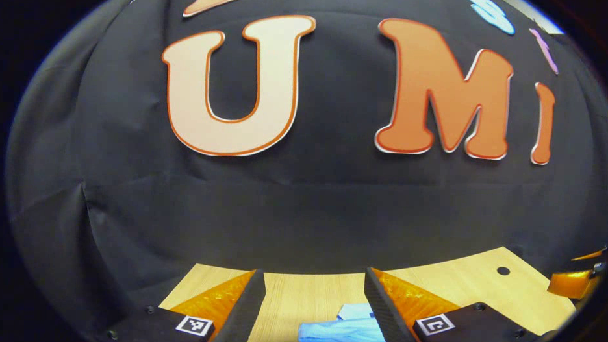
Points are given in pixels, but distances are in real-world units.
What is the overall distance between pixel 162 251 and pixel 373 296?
24.58 inches

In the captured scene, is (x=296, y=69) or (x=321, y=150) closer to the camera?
(x=296, y=69)

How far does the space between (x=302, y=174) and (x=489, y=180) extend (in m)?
0.487

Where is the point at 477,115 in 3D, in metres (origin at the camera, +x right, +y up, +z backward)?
(0.354, 0.141, -0.305)

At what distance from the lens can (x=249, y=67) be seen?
0.334m

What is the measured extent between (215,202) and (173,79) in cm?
33.8

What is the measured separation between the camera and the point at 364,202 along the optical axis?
1.351 feet

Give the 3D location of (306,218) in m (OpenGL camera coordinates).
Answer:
(0.004, -0.116, -0.436)

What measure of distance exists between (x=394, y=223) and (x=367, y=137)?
0.782ft

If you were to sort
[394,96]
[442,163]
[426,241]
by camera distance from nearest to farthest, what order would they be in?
[394,96]
[442,163]
[426,241]

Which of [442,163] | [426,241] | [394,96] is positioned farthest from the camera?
[426,241]

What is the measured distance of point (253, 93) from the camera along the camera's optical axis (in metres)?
0.350

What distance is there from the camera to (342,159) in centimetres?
37.8

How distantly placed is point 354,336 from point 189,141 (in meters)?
0.574

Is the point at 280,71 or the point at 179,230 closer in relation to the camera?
the point at 280,71

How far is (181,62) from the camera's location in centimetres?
33.8

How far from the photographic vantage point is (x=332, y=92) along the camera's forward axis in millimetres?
332

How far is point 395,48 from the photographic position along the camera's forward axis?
0.934 feet

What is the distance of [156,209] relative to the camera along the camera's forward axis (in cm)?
45.1

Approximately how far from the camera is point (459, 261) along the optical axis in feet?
1.606

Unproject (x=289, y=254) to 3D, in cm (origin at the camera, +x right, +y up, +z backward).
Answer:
(-3.9, -23.5, -48.2)

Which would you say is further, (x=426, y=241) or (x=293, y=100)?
(x=426, y=241)

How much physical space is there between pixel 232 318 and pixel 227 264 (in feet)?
1.766
